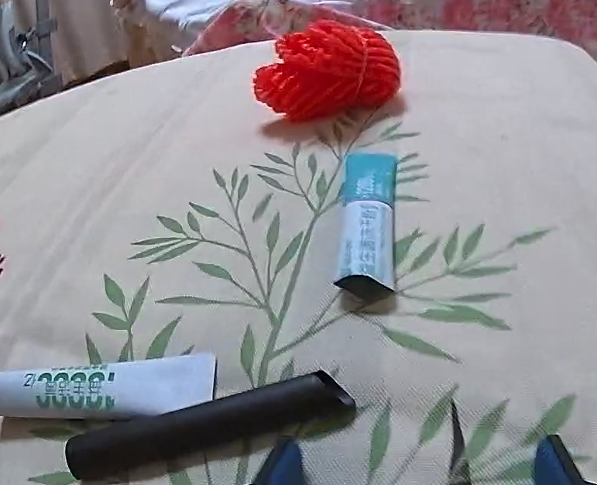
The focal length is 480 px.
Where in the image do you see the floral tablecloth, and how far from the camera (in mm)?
(573, 231), 167 mm

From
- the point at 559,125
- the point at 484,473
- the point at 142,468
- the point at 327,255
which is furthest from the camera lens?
the point at 559,125

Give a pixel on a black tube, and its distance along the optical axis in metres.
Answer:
[208, 426], 0.128 metres

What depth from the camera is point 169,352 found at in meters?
0.161

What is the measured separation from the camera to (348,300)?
162mm

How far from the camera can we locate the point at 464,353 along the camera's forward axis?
0.446ft

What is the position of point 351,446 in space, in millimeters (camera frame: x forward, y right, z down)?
(122, 13, 55)

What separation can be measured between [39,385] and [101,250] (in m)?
0.086

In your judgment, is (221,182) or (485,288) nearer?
(485,288)

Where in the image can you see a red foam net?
(330, 71)

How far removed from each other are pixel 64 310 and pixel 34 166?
7.66 inches

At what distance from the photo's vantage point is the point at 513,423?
115 mm

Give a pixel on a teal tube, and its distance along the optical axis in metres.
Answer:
(368, 226), 0.174 metres

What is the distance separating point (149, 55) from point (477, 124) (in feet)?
6.335

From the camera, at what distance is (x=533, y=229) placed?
0.564 ft

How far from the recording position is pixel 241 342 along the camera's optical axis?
0.158m

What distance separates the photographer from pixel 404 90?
0.946 feet

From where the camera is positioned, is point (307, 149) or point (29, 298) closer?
point (29, 298)

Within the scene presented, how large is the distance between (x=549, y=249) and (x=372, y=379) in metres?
0.086

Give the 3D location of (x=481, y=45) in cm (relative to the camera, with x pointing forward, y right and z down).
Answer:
(34.5, 13.6, -16.5)

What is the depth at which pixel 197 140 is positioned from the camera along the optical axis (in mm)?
284
